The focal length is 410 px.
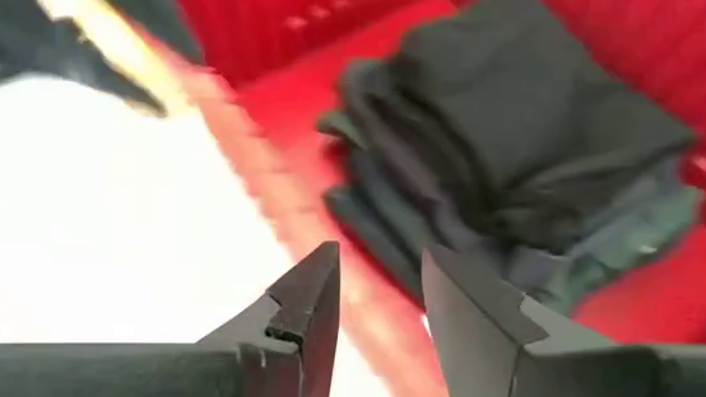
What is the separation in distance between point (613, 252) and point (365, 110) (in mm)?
252

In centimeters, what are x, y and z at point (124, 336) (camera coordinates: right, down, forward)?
(-23.2, 14.0, 41.1)

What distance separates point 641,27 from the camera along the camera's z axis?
0.409 m

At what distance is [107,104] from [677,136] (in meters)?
0.634

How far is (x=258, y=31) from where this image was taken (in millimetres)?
472

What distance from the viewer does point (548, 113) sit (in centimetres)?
34.7

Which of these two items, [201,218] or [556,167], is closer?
[556,167]

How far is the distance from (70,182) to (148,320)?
20.5 cm

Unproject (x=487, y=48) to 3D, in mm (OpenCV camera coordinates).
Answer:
(115, -129, 356)

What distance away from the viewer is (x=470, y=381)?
0.077m

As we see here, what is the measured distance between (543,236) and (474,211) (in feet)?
0.186

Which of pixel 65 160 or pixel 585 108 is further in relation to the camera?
pixel 65 160

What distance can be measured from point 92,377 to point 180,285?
0.447m

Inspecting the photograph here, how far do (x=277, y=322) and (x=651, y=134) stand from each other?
38.1cm

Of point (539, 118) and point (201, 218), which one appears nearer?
point (539, 118)

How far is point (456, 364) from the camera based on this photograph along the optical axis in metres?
0.083

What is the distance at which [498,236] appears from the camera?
0.359m

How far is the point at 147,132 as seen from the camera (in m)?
0.530

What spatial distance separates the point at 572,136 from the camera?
34.9 centimetres

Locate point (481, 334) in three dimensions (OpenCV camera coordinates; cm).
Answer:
(2.2, 2.3, 7.1)

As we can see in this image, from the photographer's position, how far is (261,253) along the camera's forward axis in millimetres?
467
